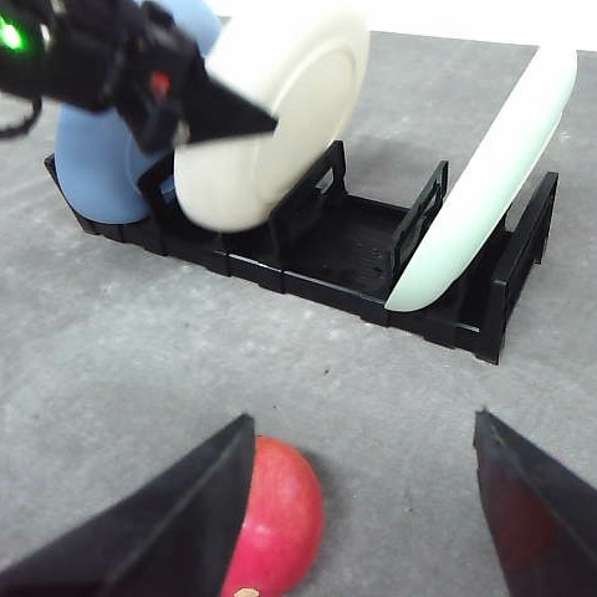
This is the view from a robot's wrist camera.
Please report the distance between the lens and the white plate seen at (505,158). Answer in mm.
268 millimeters
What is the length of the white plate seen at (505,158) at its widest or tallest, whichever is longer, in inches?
6.3 inches
